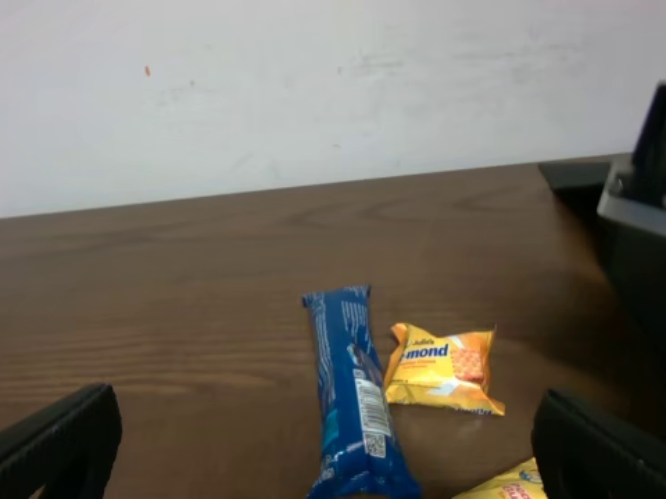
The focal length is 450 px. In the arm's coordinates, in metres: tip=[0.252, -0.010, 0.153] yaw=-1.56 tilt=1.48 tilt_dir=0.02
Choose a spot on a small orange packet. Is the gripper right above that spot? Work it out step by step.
Small orange packet: pixel (443, 373)
Going straight down, the gripper lands: below the picture
Gap right in the picture: about 0.061 m
Gap up in the picture: about 0.133 m
Picture right, in the arm's axes = (cos(yaw), sin(yaw)) = (cos(-1.56), sin(-1.56)) = (0.011, -1.000)
Picture up, in the arm's axes = (-sin(yaw), cos(yaw)) = (1.000, 0.011)
Move = gap right * picture right + gap up * picture up = 0.061 * (0.011, -1.000) + 0.133 * (1.000, 0.011) = (0.134, -0.060) m
Goal = tip + move = (0.252, -0.010) + (0.134, -0.060) = (0.386, -0.070) m
Length of the move = sqrt(0.134^2 + (-0.060)^2) = 0.147 m
Lined up (within 0.02 m)? 0.147 >= 0.02, so no
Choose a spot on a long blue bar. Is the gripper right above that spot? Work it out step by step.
Long blue bar: pixel (354, 395)
Going straight down, the gripper lands: below the picture
Gap right in the picture: about 0.007 m
Gap up in the picture: about 0.109 m
Picture right, in the arm's axes = (cos(yaw), sin(yaw)) = (cos(-1.56), sin(-1.56)) = (0.011, -1.000)
Picture up, in the arm's axes = (-sin(yaw), cos(yaw)) = (1.000, 0.011)
Move = gap right * picture right + gap up * picture up = 0.007 * (0.011, -1.000) + 0.109 * (1.000, 0.011) = (0.109, -0.006) m
Goal = tip + move = (0.252, -0.010) + (0.109, -0.006) = (0.361, -0.016) m
Length of the move = sqrt(0.109^2 + (-0.006)^2) = 0.109 m
Lined up (within 0.02 m)? 0.109 >= 0.02, so no
